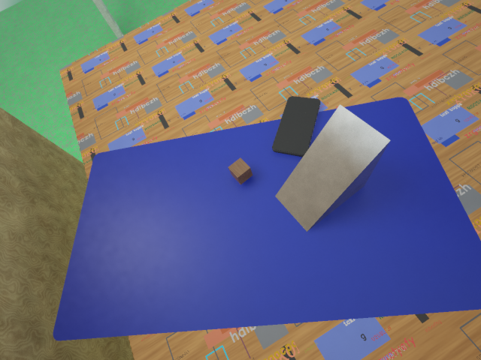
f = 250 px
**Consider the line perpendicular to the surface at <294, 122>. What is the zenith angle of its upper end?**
0°

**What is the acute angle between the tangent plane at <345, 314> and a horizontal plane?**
0°

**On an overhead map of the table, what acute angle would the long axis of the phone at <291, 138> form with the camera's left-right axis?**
71°

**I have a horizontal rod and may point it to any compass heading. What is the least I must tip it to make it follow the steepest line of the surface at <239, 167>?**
0°

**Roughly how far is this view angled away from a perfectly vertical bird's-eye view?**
29°

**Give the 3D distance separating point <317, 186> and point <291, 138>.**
5 inches

